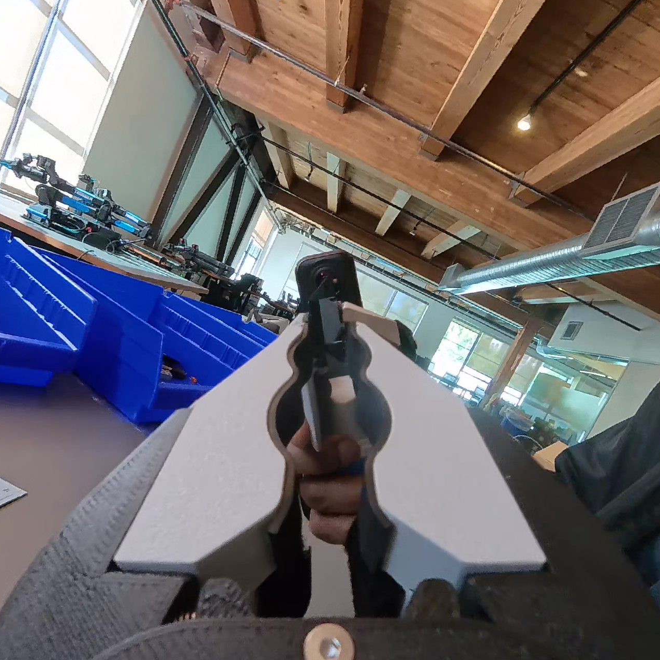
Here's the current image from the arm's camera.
**Question:** What's the length of the vector from point (x=3, y=413) to point (x=641, y=161)? Answer in m. Number only.
**Answer:** 4.752

**Question:** Give me the direct distance from point (x=343, y=485) to point (x=207, y=553). Answer in m. Number only.
**Answer:** 0.170

**Question:** Now find how far point (x=103, y=170) is from point (x=470, y=181). Answer in m. Number only.
**Answer:** 3.979

**Question:** What's the depth of point (x=103, y=170) in this frame? Answer in m. Number only.
**Answer:** 4.446

**Question:** Which is nearer to the camera, would you say: point (x=100, y=501) or point (x=470, y=181)?
**Answer:** point (x=100, y=501)

**Question:** farther from camera: point (x=207, y=553) than point (x=343, y=485)?
**Answer:** no

**Question:** Can you tell me which is farther away, point (x=641, y=161) or point (x=3, y=413)?
**Answer:** point (x=641, y=161)

